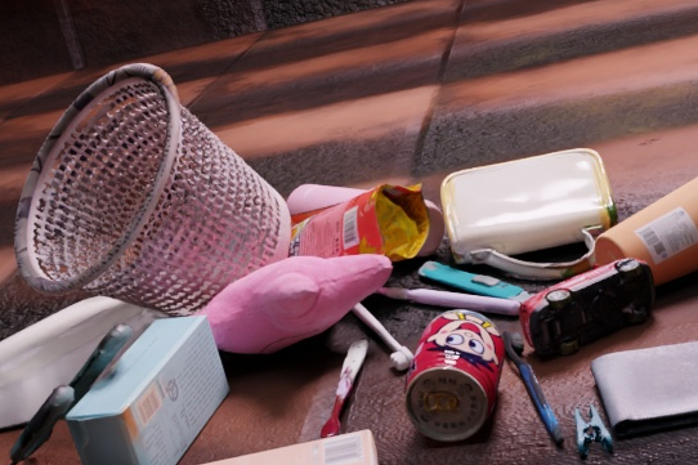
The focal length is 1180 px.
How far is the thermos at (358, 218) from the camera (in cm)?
124.8
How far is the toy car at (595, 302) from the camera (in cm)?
94.9
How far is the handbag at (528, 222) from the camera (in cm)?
114.5
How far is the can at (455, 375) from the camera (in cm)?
86.6
